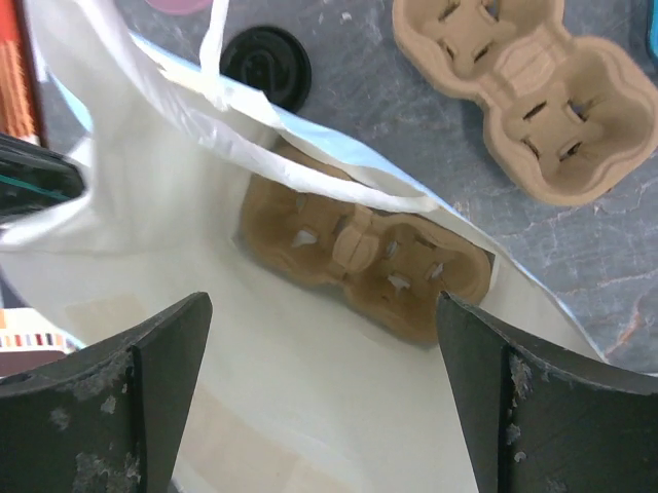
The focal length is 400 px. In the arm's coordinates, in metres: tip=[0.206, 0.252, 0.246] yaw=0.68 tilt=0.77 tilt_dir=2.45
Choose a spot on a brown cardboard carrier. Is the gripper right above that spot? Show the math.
Brown cardboard carrier: at (570, 107)
Where the gripper would land: (365, 247)
Offset right in the picture: about 0.160 m
Offset up in the picture: about 0.112 m
Picture right, in the arm's axes = (cos(yaw), sin(yaw)) = (cos(0.68), sin(0.68)) = (0.778, 0.629)
Picture up, in the arm's axes = (-sin(yaw), cos(yaw)) = (-0.629, 0.778)
Move = offset right * picture right + offset up * picture up = 0.160 * (0.778, 0.629) + 0.112 * (-0.629, 0.778) = (0.054, 0.188) m
Target = tip + move = (0.206, 0.252) + (0.054, 0.188) = (0.260, 0.440) m
Length of the move = sqrt(0.054^2 + 0.188^2) = 0.196 m
Lined up (within 0.02 m)? 0.196 >= 0.02, so no
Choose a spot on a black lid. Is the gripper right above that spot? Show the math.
Black lid: at (265, 59)
Where the gripper would land: (365, 247)
Offset right in the picture: about -0.093 m
Offset up in the picture: about 0.164 m
Picture right, in the arm's axes = (cos(yaw), sin(yaw)) = (cos(0.68), sin(0.68)) = (0.778, 0.629)
Picture up, in the arm's axes = (-sin(yaw), cos(yaw)) = (-0.629, 0.778)
Move = offset right * picture right + offset up * picture up = -0.093 * (0.778, 0.629) + 0.164 * (-0.629, 0.778) = (-0.176, 0.069) m
Target = tip + move = (0.206, 0.252) + (-0.176, 0.069) = (0.030, 0.321) m
Length of the move = sqrt((-0.176)^2 + 0.069^2) = 0.189 m
Lined up (within 0.02 m)? 0.189 >= 0.02, so no
